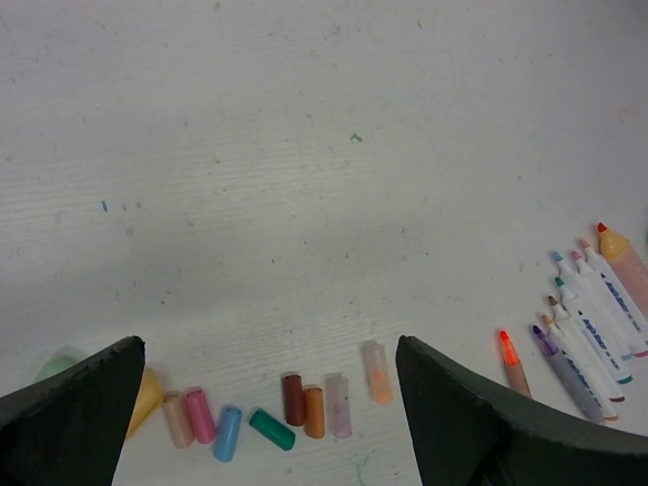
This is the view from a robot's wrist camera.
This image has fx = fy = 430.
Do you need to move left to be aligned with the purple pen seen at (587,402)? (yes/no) no
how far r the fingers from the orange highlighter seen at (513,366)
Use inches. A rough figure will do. 9 inches
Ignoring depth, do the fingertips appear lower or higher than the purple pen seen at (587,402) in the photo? higher
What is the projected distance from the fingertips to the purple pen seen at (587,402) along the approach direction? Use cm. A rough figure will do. 6 centimeters
